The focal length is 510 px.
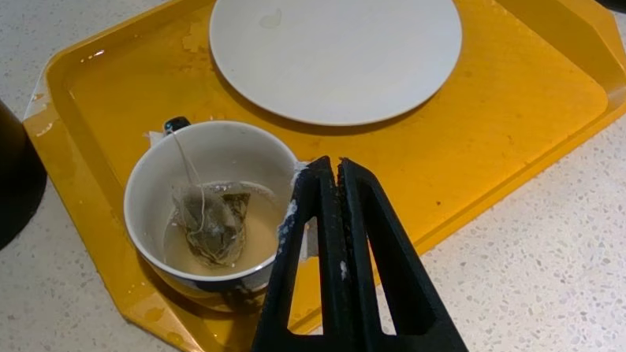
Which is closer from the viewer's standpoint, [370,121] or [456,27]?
[370,121]

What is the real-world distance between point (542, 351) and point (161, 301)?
23.0 centimetres

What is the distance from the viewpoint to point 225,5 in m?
0.427

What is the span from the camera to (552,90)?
0.416 meters

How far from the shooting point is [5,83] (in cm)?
39.8

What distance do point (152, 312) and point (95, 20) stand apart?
277 millimetres

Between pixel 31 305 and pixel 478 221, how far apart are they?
0.298 meters

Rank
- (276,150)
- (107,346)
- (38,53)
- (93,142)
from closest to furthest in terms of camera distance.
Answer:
(276,150) < (107,346) < (93,142) < (38,53)

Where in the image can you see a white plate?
(335,28)

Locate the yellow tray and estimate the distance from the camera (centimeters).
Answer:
(531,108), 40.5 centimeters

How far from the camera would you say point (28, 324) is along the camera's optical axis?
0.305 metres

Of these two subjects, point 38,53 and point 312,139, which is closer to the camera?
point 312,139

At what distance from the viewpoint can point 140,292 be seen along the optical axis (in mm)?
291

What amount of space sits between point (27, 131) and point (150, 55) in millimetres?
119

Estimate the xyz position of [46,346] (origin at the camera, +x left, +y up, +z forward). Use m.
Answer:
(0.161, -0.104, 0.298)

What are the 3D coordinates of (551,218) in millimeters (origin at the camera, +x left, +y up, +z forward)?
(-163, -29, 358)

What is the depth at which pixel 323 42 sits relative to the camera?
42.0cm

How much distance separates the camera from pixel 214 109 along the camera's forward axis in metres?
0.392

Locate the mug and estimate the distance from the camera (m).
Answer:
(211, 213), 0.296 m

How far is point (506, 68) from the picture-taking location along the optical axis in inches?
16.78
